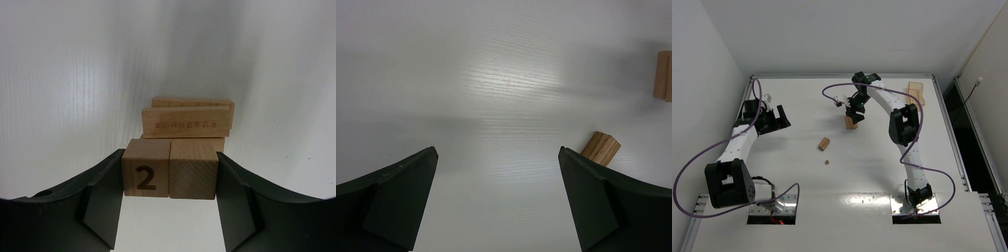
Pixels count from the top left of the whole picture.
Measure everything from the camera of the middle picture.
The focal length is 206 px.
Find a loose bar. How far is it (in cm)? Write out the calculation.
Position in the image: (601, 148)
Edges: (589, 140), (612, 156)
Size in the image = sqrt((612 - 589)^2 + (156 - 140)^2) = 28 px
Physical size ≈ 4.0 cm
Distance from the camera = focal length * physical size / size in the image = 206 * 4.0 / 28 = 29.4 cm
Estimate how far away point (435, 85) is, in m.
0.230
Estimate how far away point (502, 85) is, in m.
0.256
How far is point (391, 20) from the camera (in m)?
0.204
